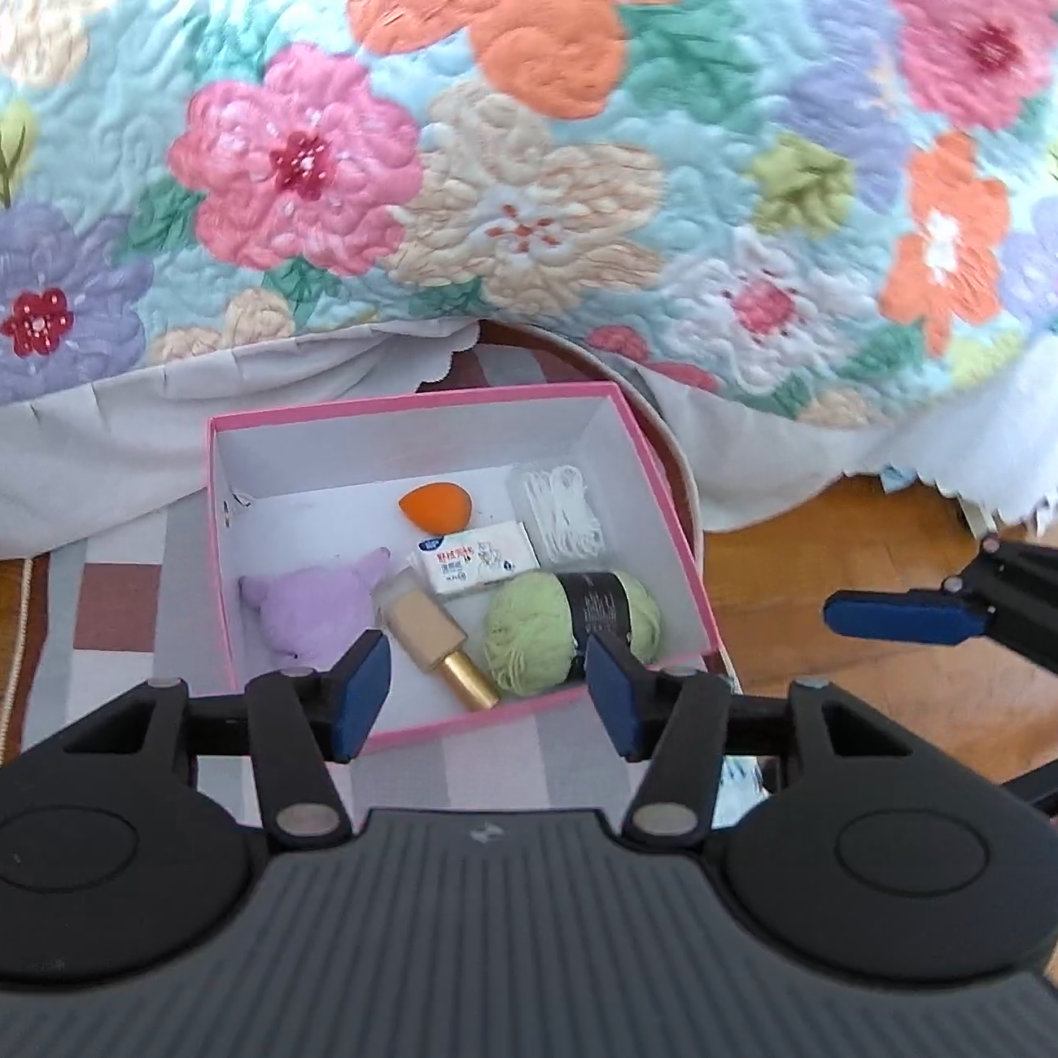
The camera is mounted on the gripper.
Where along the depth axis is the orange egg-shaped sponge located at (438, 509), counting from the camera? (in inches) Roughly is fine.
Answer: 18
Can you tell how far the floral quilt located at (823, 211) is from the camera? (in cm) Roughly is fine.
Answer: 27
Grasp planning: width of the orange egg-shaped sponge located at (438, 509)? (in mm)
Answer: 50
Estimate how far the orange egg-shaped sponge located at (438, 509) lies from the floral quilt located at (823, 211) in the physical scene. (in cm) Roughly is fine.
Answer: 33
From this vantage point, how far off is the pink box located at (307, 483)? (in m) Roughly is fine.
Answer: 0.45
